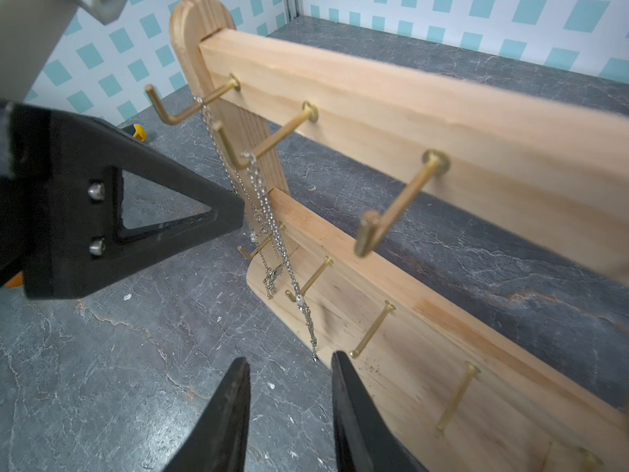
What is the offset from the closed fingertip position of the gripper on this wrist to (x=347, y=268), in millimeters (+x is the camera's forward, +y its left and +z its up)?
(54, -27, 31)

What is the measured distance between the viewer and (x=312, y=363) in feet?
0.679

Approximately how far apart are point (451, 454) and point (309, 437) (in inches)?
3.34

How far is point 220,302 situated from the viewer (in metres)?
0.240

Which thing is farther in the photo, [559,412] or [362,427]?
[559,412]

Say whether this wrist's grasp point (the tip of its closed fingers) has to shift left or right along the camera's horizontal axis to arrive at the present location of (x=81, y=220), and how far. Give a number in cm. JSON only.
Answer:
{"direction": "left", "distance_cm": 8.1}

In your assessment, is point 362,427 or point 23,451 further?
point 23,451

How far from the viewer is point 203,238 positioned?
12.8 cm

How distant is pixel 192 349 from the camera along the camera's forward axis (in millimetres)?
220

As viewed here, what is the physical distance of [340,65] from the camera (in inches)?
3.03

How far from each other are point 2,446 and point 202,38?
1.067 feet

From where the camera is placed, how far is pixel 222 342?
0.725 ft

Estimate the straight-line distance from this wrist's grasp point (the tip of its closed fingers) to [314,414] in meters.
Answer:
0.116

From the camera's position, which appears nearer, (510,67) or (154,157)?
(154,157)

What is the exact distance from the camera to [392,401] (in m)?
0.181

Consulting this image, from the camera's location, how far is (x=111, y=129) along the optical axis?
9.4 cm

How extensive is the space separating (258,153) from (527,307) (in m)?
0.234

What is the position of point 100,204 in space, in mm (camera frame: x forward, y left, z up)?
(97, 86, 12)

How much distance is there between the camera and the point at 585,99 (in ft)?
1.061

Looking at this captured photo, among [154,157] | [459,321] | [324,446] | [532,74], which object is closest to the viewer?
[154,157]

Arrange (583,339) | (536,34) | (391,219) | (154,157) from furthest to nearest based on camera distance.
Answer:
1. (536,34)
2. (583,339)
3. (154,157)
4. (391,219)

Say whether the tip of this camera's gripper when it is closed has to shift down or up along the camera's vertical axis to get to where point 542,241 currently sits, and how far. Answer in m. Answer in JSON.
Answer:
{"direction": "up", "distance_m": 0.047}

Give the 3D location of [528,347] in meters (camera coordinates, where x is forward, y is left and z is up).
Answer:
(0.201, -0.146, -0.072)

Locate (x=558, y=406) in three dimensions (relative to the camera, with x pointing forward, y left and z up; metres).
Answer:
(0.110, -0.090, -0.059)

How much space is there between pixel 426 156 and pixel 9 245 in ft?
0.432

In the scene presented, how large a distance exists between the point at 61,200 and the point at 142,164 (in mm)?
30

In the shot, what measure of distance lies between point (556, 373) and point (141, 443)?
0.828 ft
